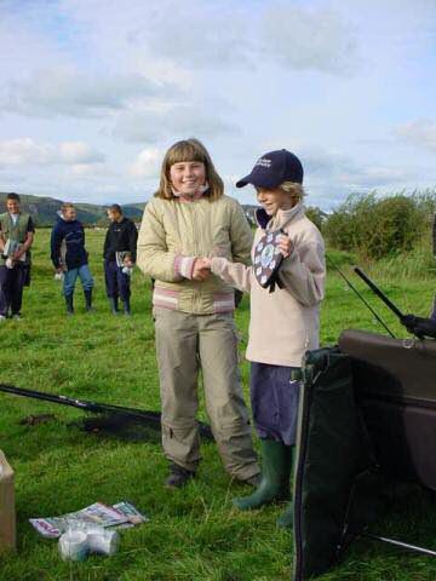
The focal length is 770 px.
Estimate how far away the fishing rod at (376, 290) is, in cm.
319.9
